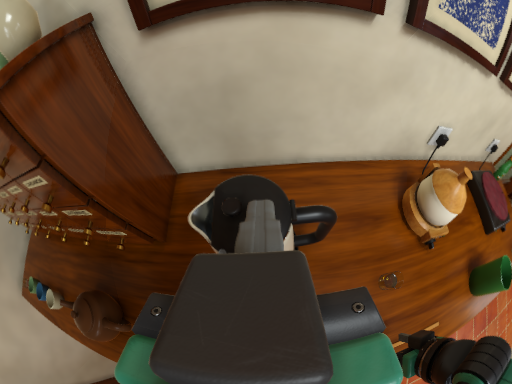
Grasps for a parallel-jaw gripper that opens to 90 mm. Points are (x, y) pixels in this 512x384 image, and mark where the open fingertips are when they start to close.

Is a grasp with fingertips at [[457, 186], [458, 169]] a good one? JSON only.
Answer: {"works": true}

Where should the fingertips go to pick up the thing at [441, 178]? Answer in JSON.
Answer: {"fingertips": [[456, 167], [469, 193]]}

